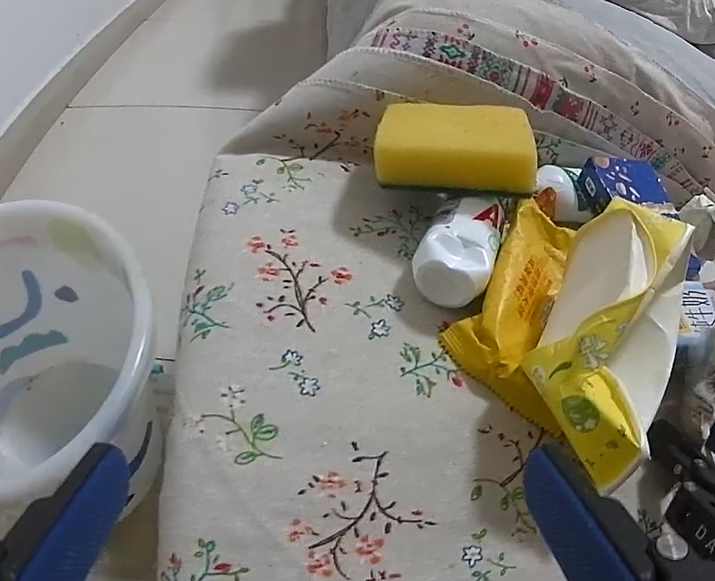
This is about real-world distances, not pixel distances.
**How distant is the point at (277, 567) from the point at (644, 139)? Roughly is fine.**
about 38 cm

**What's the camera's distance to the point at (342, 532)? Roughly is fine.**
about 16 cm

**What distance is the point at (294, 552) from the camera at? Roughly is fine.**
about 15 cm

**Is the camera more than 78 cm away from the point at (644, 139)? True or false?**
false

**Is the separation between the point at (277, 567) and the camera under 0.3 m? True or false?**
true

